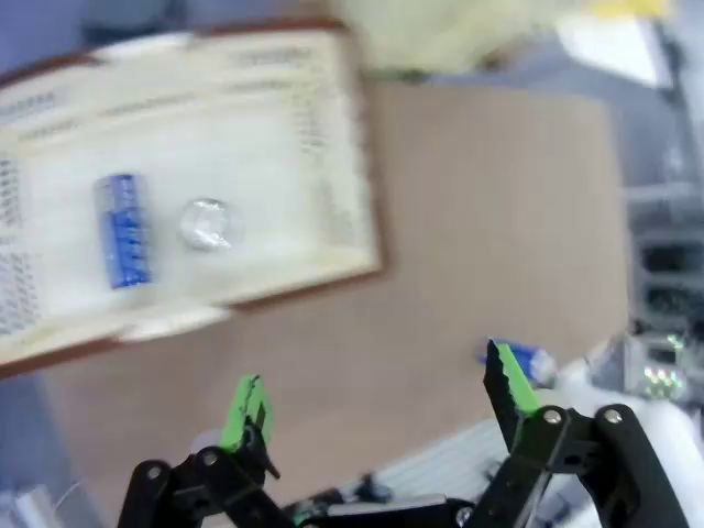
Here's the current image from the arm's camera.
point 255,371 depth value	50.9 cm
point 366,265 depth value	35.4 cm
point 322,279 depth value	33.4 cm
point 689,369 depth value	198.5 cm
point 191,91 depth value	38.1 cm
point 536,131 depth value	70.3 cm
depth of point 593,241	78.7 cm
